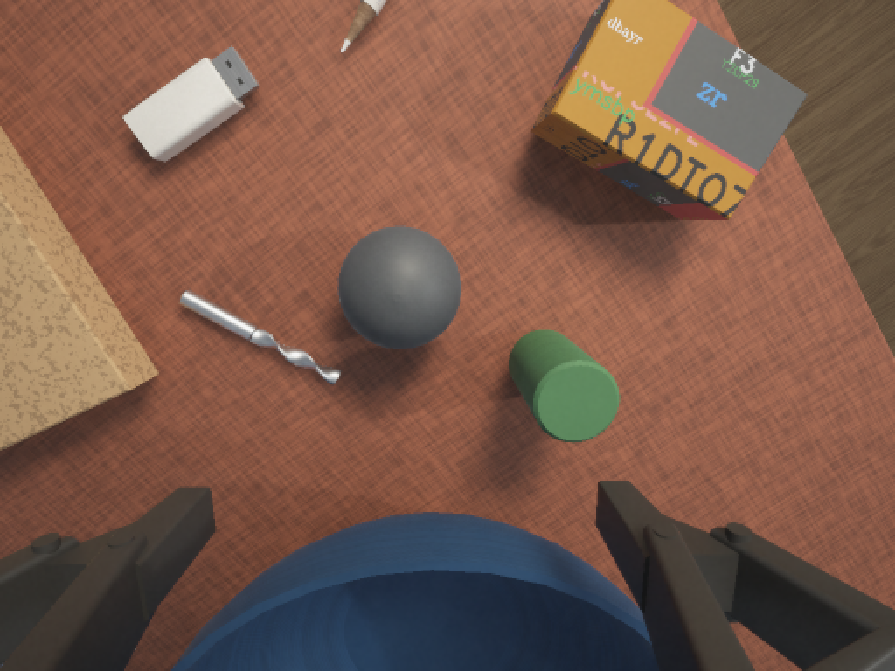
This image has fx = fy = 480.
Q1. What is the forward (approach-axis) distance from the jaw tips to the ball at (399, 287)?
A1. Estimated 3.5 centimeters.

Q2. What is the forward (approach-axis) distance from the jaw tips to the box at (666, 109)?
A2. Estimated 4.8 centimeters.

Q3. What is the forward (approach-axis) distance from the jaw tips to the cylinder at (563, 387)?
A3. Estimated 3.2 centimeters.

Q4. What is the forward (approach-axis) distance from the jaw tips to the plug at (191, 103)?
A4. Estimated 6.3 centimeters.

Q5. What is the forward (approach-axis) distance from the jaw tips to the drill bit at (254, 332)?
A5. Estimated 7.0 centimeters.

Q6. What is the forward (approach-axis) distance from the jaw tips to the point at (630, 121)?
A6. Estimated 4.8 centimeters.

